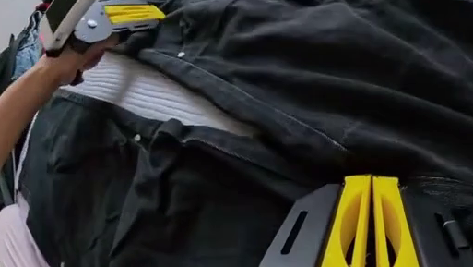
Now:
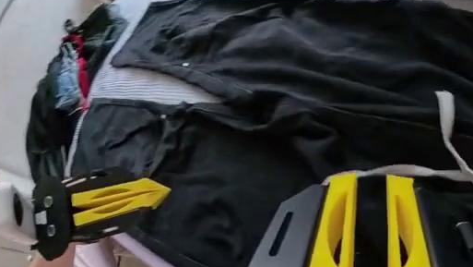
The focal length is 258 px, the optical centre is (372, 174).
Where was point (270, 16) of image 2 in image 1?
[330, 0]
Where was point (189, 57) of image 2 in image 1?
[190, 42]
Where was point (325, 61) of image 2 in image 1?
[463, 91]
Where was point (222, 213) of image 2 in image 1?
out of view
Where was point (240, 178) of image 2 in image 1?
out of view
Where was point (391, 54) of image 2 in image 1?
out of view
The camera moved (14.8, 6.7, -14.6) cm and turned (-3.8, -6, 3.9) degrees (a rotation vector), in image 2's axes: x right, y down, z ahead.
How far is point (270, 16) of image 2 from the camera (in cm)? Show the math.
Match in image 1: (330, 0)
Lens distortion: too large to triangulate
Depth ≈ 38.9 cm
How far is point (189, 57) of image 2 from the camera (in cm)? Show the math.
Match in image 1: (190, 42)
Lens distortion: too large to triangulate
Depth ≈ 39.8 cm
